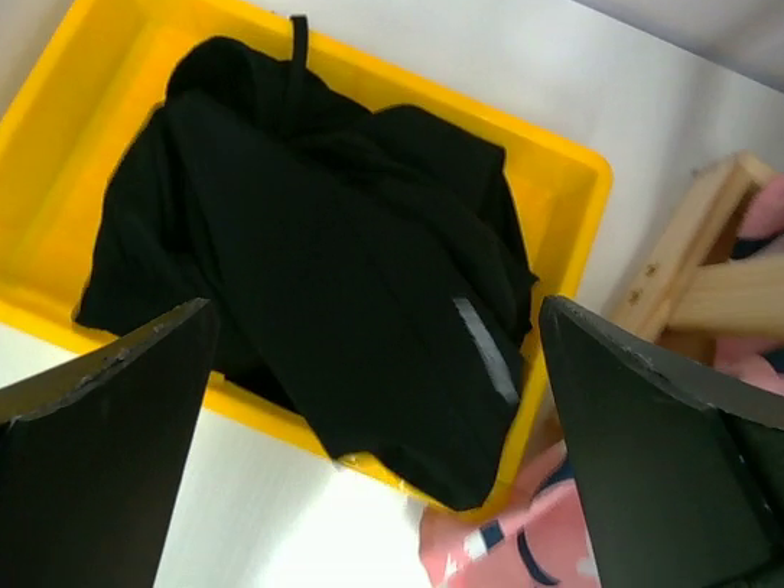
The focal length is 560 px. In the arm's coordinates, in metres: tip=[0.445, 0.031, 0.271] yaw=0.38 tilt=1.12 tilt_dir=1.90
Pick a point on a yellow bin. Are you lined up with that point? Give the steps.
Yellow bin: at (7, 254)
Spot straight below the gripper: (345, 341)
Offset right in the image ≈ -0.219 m
Offset up in the image ≈ 0.061 m
Image right, in the arm's axes = (cos(yaw), sin(yaw)) = (cos(0.38), sin(0.38)) = (0.929, 0.371)
Image up, in the arm's axes = (-sin(yaw), cos(yaw)) = (-0.371, 0.929)
Move = offset right · image right + offset up · image up = -0.219 · (0.929, 0.371) + 0.061 · (-0.371, 0.929) = (-0.226, -0.025) m
Target = tip + move = (0.445, 0.031) + (-0.226, -0.025) = (0.219, 0.006) m
Length of the move = √((-0.226)² + (-0.025)²) = 0.227 m
Lined up (within 0.02 m)? 0.227 ≥ 0.02, so no
